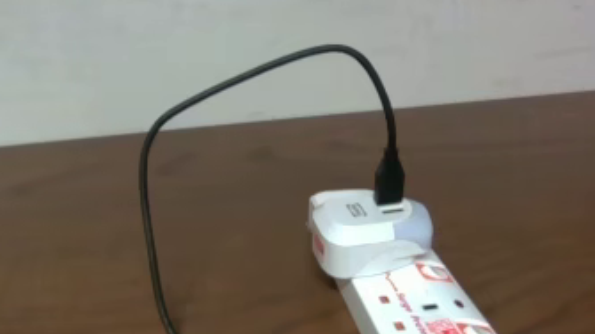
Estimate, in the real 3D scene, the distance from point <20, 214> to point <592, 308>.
About 42 centimeters.
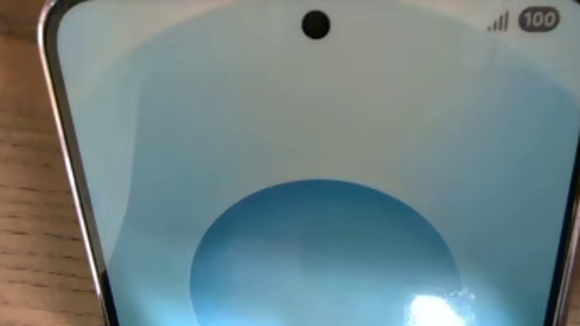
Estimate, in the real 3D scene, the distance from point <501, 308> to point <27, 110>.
About 7 centimeters.
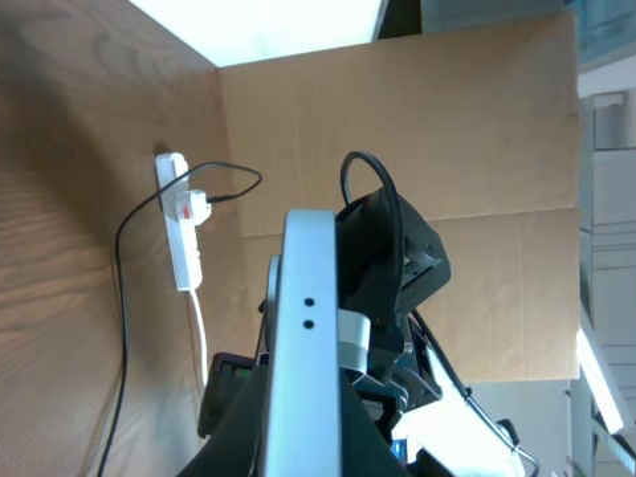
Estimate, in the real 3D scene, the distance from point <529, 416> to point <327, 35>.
About 379 centimeters.
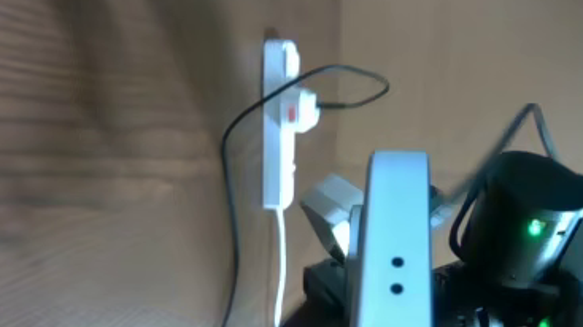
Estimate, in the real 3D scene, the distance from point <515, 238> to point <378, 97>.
About 79 centimeters.
